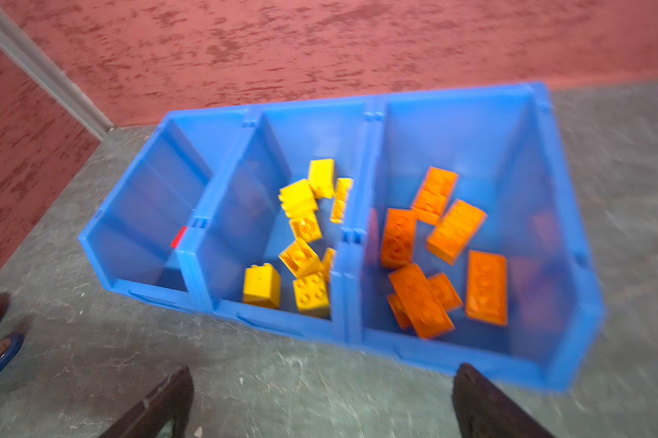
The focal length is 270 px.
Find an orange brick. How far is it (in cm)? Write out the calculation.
Location: (486, 281)
Endpoints: (486, 322), (490, 253)
Size in pixels = sqrt((490 - 486)^2 + (322 - 253)^2) = 69 px
Actual size ≈ 6.5 cm
Distance from the camera = focal length * actual size / size in pixels = 270 * 6.5 / 69 = 25.4 cm
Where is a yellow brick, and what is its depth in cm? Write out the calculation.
Location: (262, 277)
Endpoints: (244, 284), (280, 286)
Size in pixels = sqrt((280 - 244)^2 + (286 - 284)^2) = 36 px
Actual size ≈ 4.1 cm
Distance from the camera = focal length * actual size / size in pixels = 270 * 4.1 / 36 = 30.8 cm
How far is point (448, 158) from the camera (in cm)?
32.4
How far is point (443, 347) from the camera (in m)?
0.210
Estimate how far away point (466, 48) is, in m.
0.392
